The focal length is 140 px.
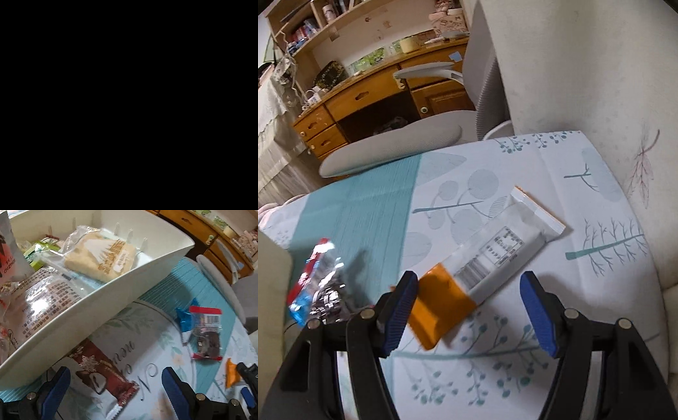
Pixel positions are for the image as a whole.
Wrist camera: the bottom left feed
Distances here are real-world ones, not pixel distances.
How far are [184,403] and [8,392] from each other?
0.165 meters

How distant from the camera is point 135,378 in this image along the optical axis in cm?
13.2

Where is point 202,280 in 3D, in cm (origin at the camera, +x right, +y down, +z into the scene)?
(16.6, -8.2, 26.8)

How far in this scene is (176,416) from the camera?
121 mm

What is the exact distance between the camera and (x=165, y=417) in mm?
118

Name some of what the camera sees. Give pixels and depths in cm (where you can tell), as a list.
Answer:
- blue candy (183, 318): 16.1 cm
- pale cracker pack (100, 251): 17.3 cm
- clear red-edged packet (205, 335)
- dark red snack bar (104, 374): 12.4 cm
- white tray (106, 307): 11.1 cm

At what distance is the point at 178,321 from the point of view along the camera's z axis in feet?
0.613

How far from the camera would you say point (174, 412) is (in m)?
0.123

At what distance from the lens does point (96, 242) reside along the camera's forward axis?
18.0 centimetres

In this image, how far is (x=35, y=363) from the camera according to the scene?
7.8 cm

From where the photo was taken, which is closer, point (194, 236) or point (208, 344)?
point (208, 344)

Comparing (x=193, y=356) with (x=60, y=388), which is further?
(x=193, y=356)

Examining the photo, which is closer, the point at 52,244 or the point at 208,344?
the point at 208,344

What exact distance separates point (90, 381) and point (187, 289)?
216 mm

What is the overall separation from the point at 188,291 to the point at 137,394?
193mm

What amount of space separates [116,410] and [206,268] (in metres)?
0.332

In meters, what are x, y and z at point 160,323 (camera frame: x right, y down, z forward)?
(0.041, 0.011, 0.175)

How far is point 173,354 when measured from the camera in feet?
0.524
